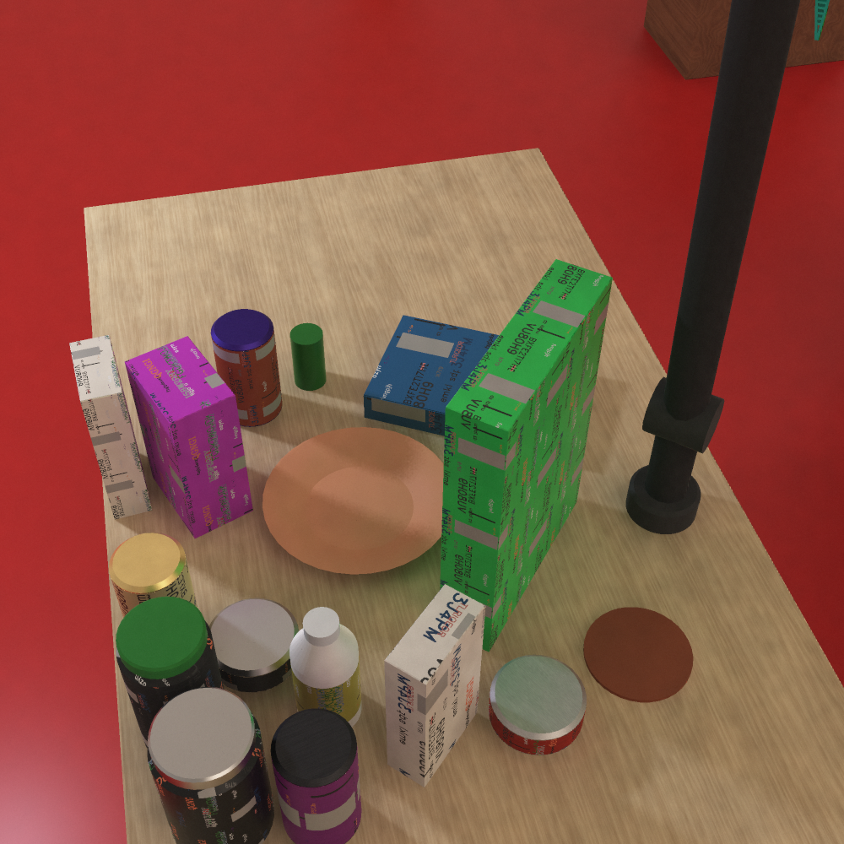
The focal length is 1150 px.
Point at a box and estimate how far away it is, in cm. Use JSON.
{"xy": [433, 684], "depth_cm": 88.2}
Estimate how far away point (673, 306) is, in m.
2.487
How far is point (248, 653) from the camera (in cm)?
103.8
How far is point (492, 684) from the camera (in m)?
1.021
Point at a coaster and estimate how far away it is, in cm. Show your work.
Position in the image: (638, 654)
Edge pixels: (584, 654), (692, 654)
Span in the image = 692 - 584 = 108 px
True span ≈ 10.1 cm
Depth = focal length * true span / span in the image = 1150 * 10.1 / 108 = 107.5 cm
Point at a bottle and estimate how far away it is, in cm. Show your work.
Position in the image: (326, 666)
Edge pixels: (291, 669), (358, 665)
Span in the image = sqrt((358 - 291)^2 + (669 - 665)^2) = 67 px
True span ≈ 5.6 cm
Depth = focal length * true span / span in the image = 1150 * 5.6 / 67 = 96.1 cm
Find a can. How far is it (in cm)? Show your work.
Position in the image: (253, 644)
Edge pixels: (247, 599), (268, 689)
Span in the image = sqrt((268 - 247)^2 + (689 - 599)^2) = 92 px
True span ≈ 8.7 cm
Depth = focal length * true span / span in the image = 1150 * 8.7 / 92 = 108.8 cm
